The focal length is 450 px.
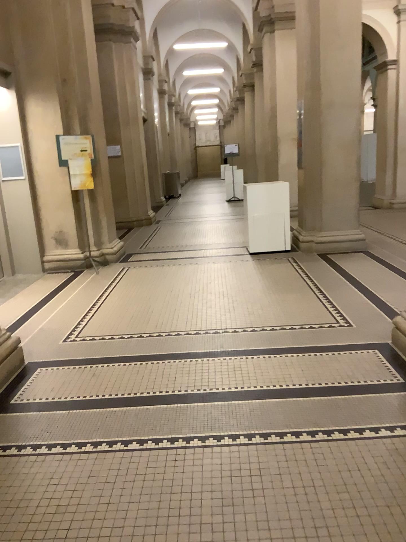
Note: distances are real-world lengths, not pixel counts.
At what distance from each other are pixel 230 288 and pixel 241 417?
2.51m

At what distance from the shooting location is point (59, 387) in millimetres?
2949

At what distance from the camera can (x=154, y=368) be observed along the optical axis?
315 centimetres

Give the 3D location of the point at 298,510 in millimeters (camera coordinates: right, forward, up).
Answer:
(379, 1823, -968)

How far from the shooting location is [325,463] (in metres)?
2.08

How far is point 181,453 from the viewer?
7.23ft

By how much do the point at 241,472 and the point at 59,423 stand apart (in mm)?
1076

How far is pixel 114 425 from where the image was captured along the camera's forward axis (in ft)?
8.11

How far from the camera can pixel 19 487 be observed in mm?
2072

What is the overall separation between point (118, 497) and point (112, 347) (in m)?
1.69

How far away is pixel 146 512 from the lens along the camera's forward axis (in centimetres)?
186

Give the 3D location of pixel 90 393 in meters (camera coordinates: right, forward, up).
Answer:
(-0.70, 2.83, -0.77)

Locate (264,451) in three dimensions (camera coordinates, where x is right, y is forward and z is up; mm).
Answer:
(292, 2189, -876)

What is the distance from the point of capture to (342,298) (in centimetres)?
435

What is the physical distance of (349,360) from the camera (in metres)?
3.09

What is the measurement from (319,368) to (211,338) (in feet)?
3.07

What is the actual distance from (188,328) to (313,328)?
104 centimetres
